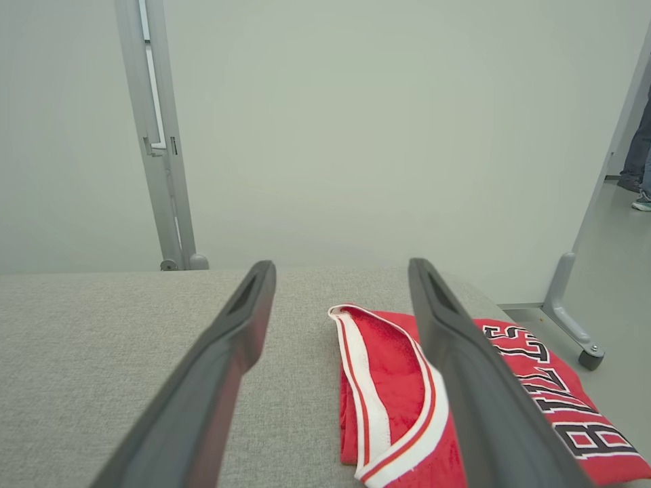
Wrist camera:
- The point at (56, 464) is less than 9 centimetres from camera, true?
- No.
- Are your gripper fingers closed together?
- No, they're apart.
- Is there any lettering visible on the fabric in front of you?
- Yes, there is.
- Would you say the point at (350, 27) sits under 30 centimetres away from the camera?
- No.
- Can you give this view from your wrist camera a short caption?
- Red jersey on a grey surface between gripper fingers
- am i right that the point at (521, 141) is further from camera than the jersey near (385, 379)
- Yes.
- dist the jersey near (385, 379) to the point at (571, 95)? I need it in centimetres. A rough figure will do. Reply in plain English.
- The direct distance between the jersey near (385, 379) and the point at (571, 95) works out to 80 centimetres.
